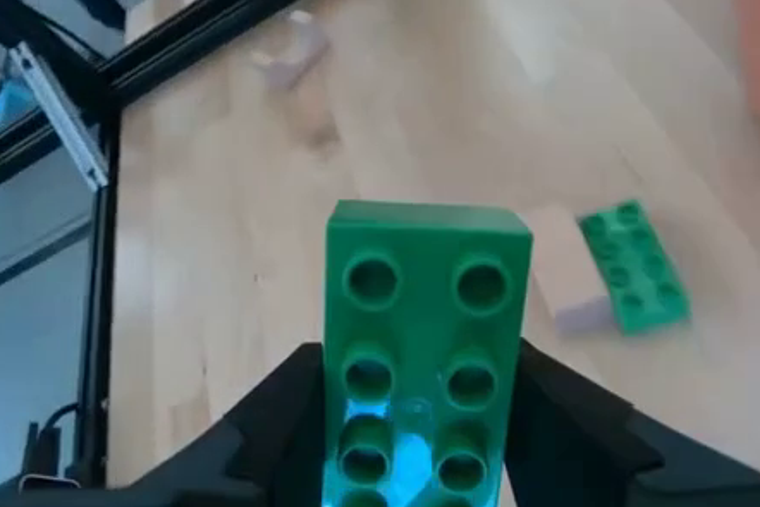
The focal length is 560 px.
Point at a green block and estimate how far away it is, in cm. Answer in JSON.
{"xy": [429, 263], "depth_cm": 8.1}
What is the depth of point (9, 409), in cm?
167.6
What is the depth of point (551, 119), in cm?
35.0
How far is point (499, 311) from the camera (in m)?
0.079
